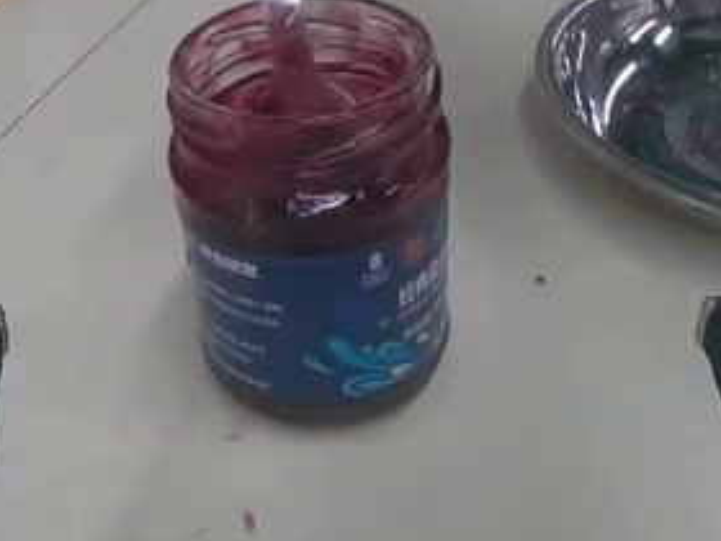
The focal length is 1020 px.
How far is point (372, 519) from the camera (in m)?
0.207
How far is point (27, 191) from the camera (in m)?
0.310
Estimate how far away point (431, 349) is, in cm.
22.1
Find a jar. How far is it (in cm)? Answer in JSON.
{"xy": [315, 215], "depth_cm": 18.6}
